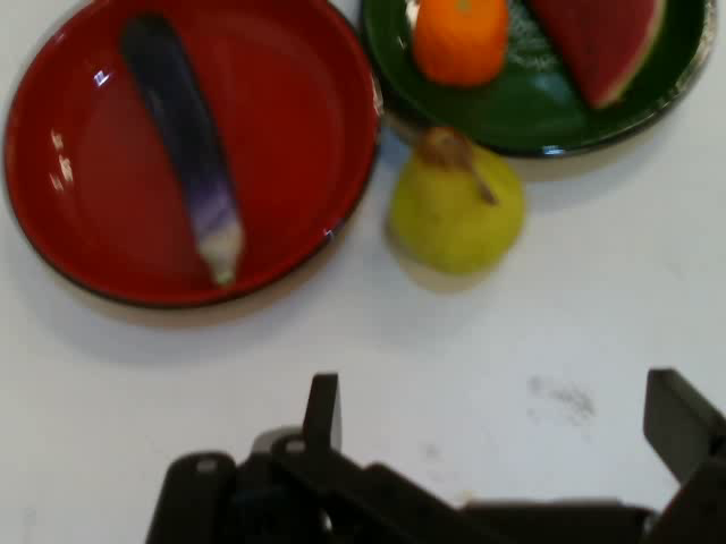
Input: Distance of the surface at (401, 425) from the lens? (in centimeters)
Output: 39.2
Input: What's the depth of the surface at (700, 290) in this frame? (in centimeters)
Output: 39.9
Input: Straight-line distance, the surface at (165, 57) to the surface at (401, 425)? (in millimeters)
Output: 269
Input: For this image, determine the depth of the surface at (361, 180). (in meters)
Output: 0.406
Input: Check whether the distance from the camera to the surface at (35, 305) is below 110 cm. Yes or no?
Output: Yes.
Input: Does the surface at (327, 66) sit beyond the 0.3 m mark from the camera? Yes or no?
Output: Yes.
